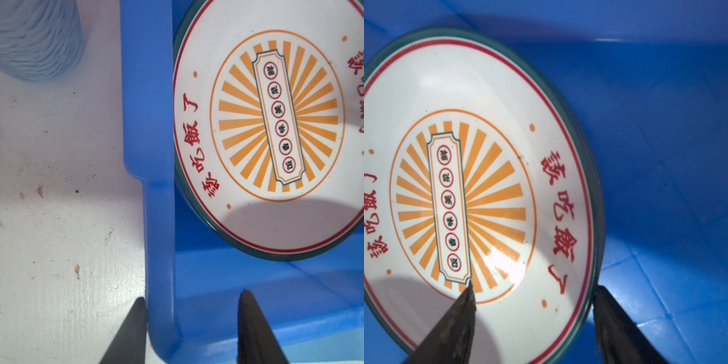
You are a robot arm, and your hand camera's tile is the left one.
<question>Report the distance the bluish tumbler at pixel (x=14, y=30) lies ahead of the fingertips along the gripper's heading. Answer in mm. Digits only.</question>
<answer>56</answer>
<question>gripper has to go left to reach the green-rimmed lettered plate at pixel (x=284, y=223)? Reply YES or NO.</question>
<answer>NO</answer>
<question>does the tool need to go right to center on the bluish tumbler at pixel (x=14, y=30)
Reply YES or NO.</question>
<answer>NO</answer>
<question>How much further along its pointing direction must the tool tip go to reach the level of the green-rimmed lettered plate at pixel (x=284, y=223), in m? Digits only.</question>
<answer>0.084</answer>
